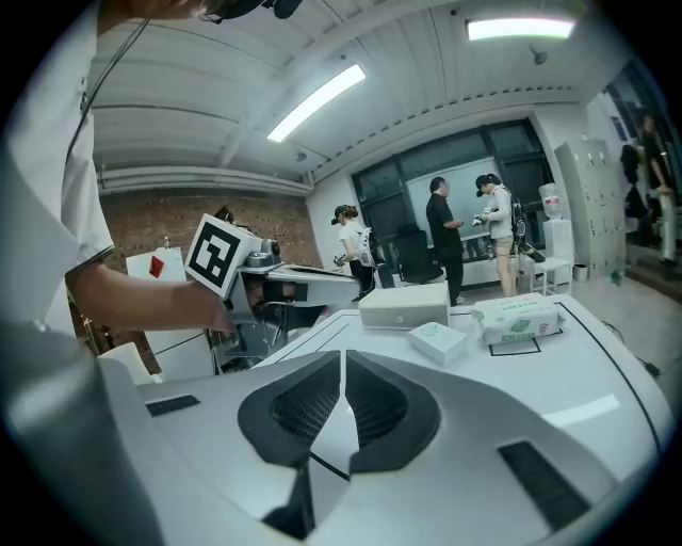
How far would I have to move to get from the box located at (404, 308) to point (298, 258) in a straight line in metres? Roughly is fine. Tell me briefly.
About 2.8 metres.
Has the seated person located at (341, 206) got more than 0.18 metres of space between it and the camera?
I don't see a seated person.
